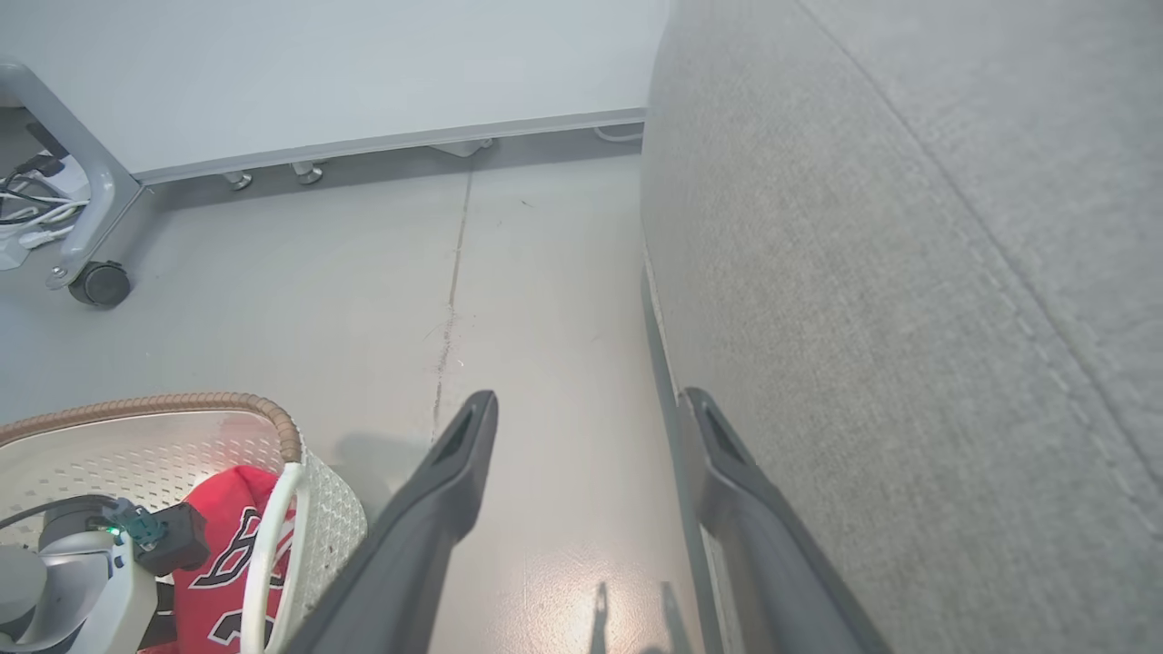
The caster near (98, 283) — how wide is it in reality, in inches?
Approx. 2.4 inches.

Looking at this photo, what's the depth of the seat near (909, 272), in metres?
Approx. 0.110 metres.

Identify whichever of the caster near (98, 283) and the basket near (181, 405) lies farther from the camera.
The caster.

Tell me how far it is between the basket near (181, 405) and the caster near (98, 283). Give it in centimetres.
Approx. 42.9 centimetres.

